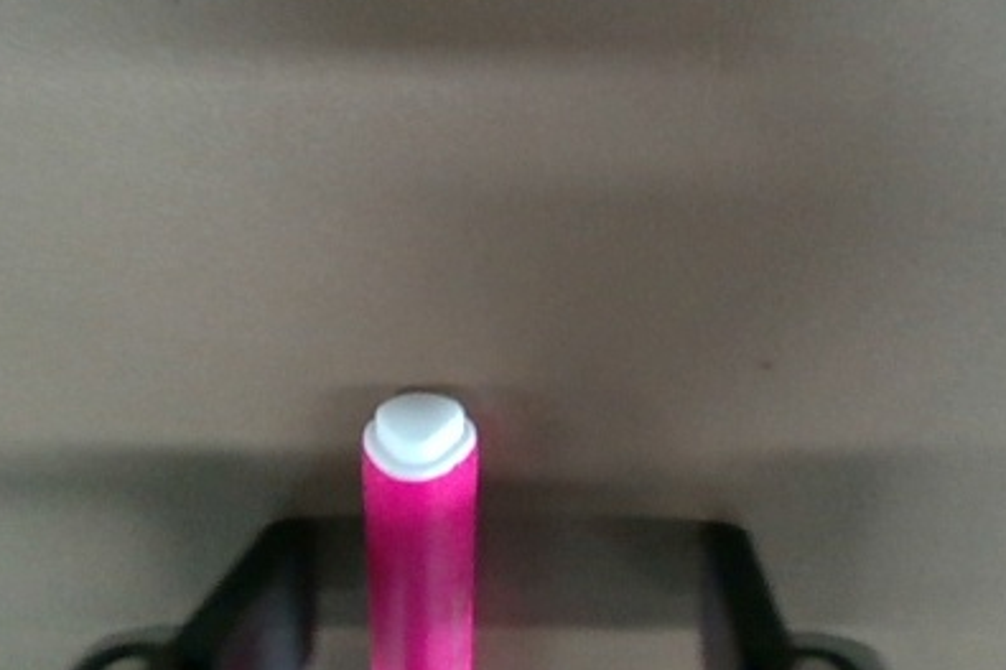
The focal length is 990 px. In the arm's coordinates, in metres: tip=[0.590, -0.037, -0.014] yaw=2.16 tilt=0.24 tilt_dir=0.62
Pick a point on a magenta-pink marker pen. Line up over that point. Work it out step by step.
Magenta-pink marker pen: at (418, 615)
Going straight down, the gripper lands at: (511, 569)
Gap right in the picture ≈ -0.013 m
Gap up in the picture ≈ 0.010 m, after correcting for the viewing angle (in raw pixels, the point is below the landing spot)
Picture right, in the arm's axes = (cos(yaw), sin(yaw)) = (cos(2.16), sin(2.16)) = (-0.556, 0.831)
Picture up, in the arm's axes = (-sin(yaw), cos(yaw)) = (-0.831, -0.556)
Move = gap right · picture right + gap up · picture up = -0.013 · (-0.556, 0.831) + 0.010 · (-0.831, -0.556) = (-0.001, -0.016) m
Goal = tip + move = (0.590, -0.037) + (-0.001, -0.016) = (0.589, -0.053) m
Distance to move = √((-0.001)² + (-0.016)²) = 0.016 m
Lined up before moving (within 0.02 m)? 0.016 < 0.02, so yes
